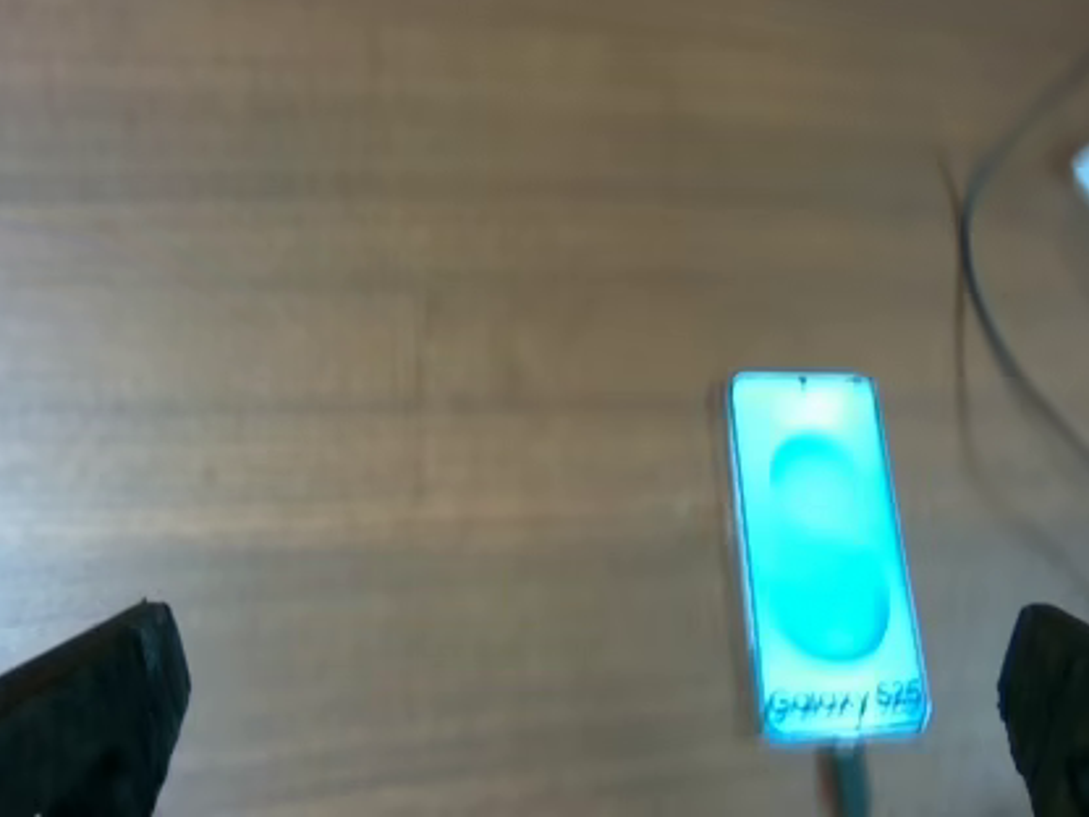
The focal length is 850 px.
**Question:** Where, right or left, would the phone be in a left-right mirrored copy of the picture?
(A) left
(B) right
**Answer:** (A) left

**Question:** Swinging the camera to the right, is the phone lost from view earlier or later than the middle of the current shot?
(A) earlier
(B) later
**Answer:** (B) later

